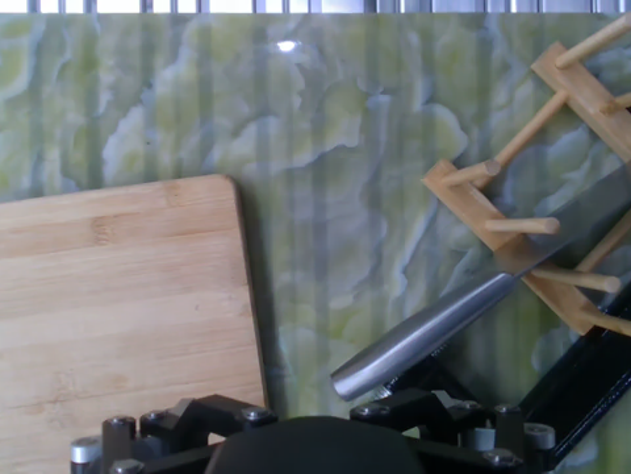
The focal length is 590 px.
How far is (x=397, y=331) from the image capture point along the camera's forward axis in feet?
1.11

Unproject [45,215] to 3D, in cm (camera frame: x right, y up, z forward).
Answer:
(-18.5, 1.5, 41.2)

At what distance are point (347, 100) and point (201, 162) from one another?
114 millimetres

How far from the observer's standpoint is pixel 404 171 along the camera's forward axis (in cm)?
42.6

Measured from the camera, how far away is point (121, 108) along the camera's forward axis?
426mm

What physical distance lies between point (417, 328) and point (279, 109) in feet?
0.62

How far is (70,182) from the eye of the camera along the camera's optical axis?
426mm

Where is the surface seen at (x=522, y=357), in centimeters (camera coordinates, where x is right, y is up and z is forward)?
(14.9, -8.7, 42.8)

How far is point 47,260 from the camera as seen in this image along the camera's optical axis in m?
0.41

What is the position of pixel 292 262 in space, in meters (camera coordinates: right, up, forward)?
(-0.017, -0.018, 0.427)

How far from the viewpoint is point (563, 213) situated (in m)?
0.39

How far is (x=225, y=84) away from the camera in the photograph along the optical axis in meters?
0.42

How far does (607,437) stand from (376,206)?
23.6 cm

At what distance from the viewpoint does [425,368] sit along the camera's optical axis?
40.6 centimetres

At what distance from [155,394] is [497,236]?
260 mm

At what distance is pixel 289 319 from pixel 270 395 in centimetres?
5.6

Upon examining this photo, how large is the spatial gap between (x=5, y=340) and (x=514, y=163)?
376 mm

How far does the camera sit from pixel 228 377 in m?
0.41
